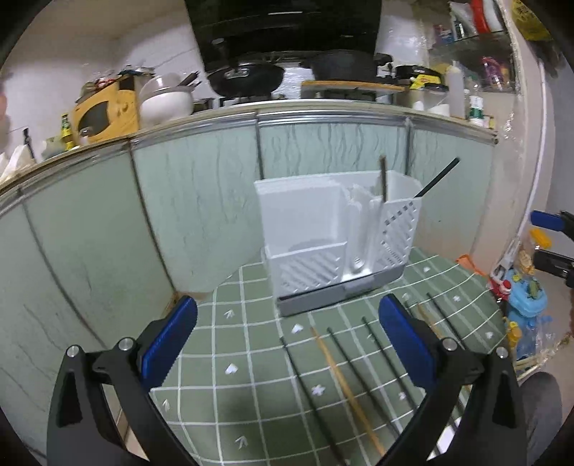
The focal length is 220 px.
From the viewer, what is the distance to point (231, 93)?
71.2 cm

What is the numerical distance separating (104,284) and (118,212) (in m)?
0.229

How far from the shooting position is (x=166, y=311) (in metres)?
0.802

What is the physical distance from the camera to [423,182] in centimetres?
59.6

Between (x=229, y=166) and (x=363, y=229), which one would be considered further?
(x=229, y=166)

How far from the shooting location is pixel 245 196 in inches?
26.05

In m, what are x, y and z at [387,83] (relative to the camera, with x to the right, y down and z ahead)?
(0.404, -0.618, 0.659)

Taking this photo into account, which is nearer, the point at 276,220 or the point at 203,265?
the point at 276,220

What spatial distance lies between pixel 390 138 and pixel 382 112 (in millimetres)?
83

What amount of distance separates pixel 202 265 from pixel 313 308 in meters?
0.601

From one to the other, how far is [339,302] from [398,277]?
0.122m

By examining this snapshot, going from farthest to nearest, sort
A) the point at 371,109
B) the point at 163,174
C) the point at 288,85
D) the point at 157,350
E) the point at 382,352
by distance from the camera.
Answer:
the point at 288,85
the point at 163,174
the point at 371,109
the point at 382,352
the point at 157,350

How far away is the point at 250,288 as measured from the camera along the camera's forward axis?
14.91 inches

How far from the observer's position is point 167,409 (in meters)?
0.181

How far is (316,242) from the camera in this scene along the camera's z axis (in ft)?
0.959

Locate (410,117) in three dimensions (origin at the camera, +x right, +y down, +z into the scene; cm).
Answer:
(36.4, -35.3, 50.6)

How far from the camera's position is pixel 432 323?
268 millimetres

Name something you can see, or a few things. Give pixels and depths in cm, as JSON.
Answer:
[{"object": "green checked mat", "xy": [258, 376], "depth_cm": 23.1}, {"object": "white utensil holder", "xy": [334, 237], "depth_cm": 29.1}, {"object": "black chopstick", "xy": [436, 178], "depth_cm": 25.4}, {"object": "brown chopstick", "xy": [383, 177], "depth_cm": 23.2}, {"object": "wok", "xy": [248, 77], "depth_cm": 63.3}]
